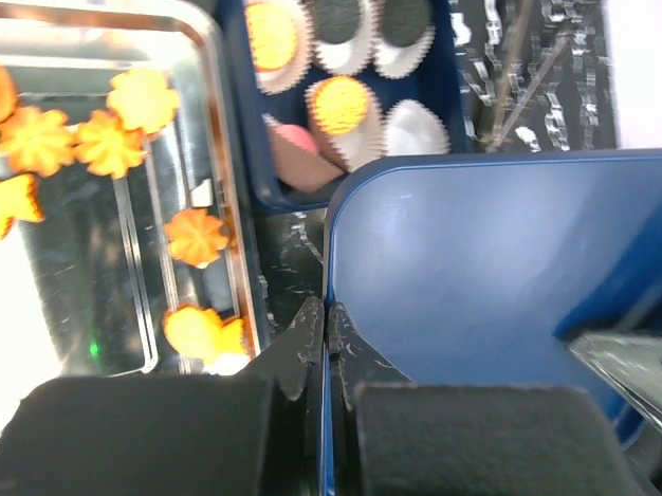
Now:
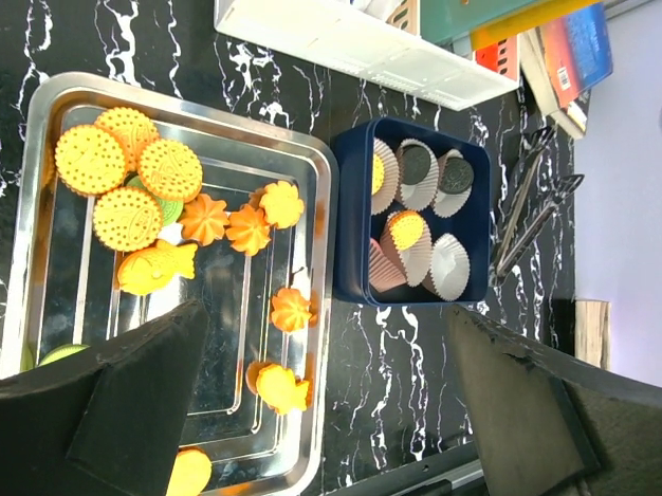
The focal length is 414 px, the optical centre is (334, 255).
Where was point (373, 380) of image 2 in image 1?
hidden
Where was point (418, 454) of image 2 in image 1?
hidden
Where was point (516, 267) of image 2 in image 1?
[525, 130]
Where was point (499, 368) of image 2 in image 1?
on the gripper
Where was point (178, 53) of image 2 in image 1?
out of view
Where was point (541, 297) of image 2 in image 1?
hidden
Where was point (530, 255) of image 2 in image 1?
[543, 112]
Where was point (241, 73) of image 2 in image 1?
out of view
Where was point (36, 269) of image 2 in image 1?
out of view
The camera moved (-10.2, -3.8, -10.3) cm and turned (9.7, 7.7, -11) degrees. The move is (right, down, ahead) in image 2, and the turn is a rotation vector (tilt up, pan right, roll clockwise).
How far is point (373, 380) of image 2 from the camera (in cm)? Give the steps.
Same point in image 1: hidden, so can't triangulate
Depth: about 45.8 cm
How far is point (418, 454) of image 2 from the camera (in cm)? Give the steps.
Same point in image 1: hidden, so can't triangulate
Depth: about 49.6 cm
